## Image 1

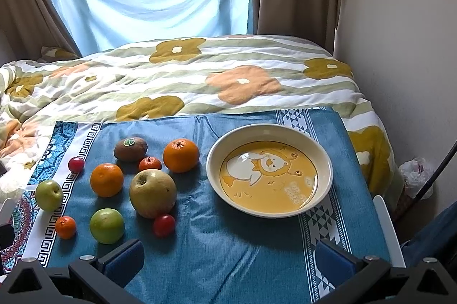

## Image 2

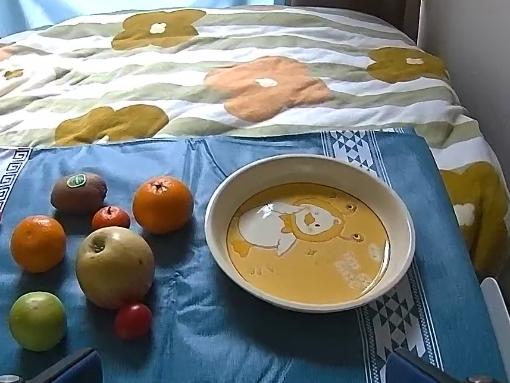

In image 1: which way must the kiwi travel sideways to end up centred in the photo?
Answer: right
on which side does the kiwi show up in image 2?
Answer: left
